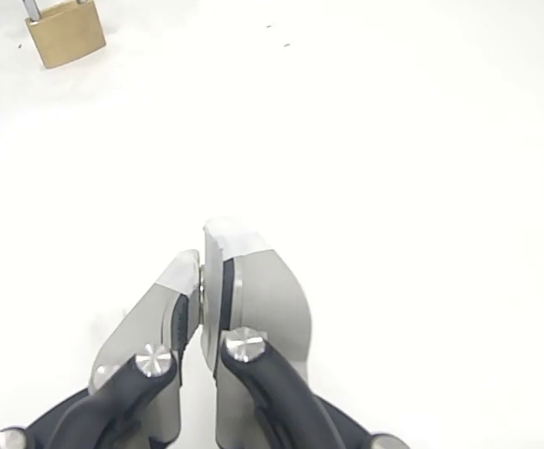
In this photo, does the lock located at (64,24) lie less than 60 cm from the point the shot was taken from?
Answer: Yep
